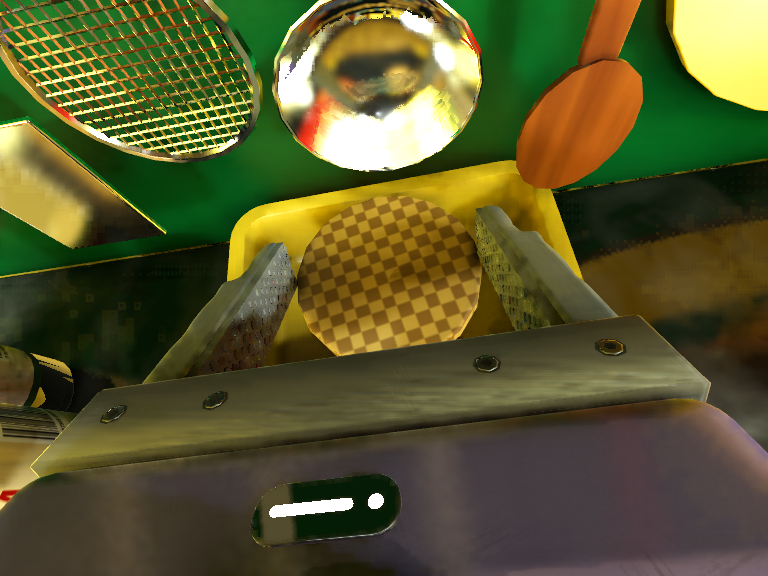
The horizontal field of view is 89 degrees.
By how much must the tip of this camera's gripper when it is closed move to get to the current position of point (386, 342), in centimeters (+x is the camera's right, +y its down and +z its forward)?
(0.2, 4.3, -1.3)

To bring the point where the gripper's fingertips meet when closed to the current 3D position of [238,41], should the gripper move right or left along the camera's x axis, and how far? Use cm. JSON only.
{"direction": "left", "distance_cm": 4.3}

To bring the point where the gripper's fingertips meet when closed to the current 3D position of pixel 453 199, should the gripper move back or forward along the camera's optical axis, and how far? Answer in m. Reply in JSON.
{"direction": "forward", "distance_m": 0.050}

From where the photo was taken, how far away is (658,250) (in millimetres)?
243

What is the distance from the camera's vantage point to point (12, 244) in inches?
11.03

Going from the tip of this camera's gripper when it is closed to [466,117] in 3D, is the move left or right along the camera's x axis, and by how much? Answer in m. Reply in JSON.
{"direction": "right", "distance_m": 0.030}

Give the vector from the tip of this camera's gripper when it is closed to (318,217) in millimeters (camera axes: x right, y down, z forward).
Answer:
(-39, -24, 53)

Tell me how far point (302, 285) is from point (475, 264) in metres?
0.083

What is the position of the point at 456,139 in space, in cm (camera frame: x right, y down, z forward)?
(4.1, -8.5, 22.2)

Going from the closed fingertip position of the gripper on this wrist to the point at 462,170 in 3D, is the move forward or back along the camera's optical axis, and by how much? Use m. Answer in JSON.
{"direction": "forward", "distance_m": 0.039}

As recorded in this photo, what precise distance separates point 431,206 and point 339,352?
0.085 meters

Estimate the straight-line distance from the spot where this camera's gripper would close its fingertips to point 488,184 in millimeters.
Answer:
84

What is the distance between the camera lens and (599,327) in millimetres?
71

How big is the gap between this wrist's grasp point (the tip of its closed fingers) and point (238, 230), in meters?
0.097

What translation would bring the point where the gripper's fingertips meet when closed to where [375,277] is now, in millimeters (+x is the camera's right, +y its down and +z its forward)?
(-3, 14, 1)

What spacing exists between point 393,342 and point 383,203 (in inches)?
2.93

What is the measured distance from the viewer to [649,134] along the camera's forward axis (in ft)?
0.756

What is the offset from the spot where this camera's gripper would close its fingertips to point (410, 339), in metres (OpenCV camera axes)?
(0.013, 0.041, -0.014)

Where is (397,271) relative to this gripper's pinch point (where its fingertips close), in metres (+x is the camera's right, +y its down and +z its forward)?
(0.007, 0.011, 0.000)

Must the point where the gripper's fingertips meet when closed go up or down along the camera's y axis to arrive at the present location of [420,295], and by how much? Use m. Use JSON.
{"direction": "down", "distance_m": 0.022}
